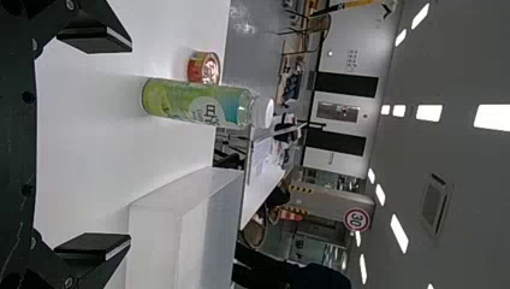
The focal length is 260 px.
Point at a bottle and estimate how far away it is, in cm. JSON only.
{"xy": [224, 106], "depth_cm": 32.5}
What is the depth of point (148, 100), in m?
0.356
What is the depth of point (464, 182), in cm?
306.5
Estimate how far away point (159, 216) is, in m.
0.365
